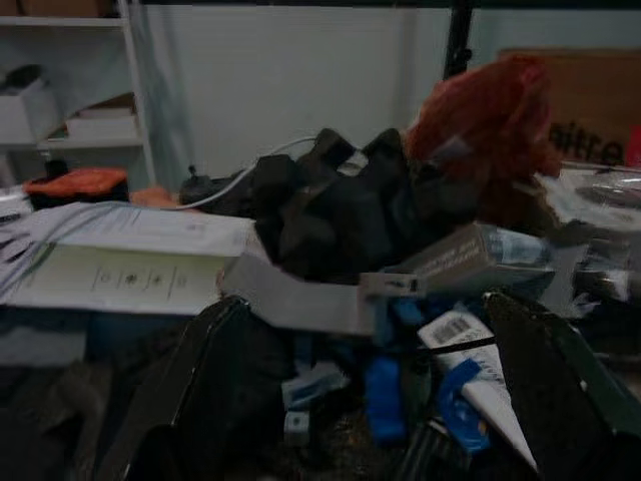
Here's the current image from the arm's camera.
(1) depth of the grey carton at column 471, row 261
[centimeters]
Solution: 21.5cm.
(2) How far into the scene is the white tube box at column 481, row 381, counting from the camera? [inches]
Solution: 8.0in.
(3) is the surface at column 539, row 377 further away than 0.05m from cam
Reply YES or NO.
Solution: YES.
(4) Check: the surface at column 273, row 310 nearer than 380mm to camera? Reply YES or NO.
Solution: YES.
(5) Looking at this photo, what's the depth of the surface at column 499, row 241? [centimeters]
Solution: 21.8cm.
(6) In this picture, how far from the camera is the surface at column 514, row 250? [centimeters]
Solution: 22.5cm.
